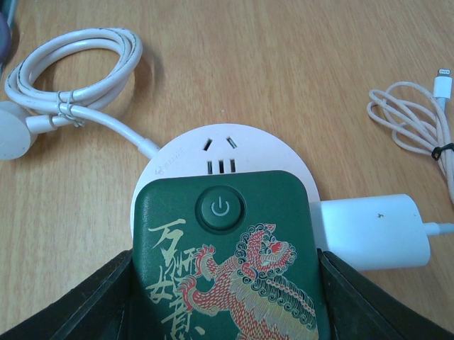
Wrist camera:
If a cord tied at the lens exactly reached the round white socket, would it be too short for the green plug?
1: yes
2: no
2
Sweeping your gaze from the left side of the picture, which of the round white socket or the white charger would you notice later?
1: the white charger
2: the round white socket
1
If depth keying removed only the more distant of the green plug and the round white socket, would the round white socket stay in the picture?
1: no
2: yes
1
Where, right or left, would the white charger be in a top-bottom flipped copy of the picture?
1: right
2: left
1
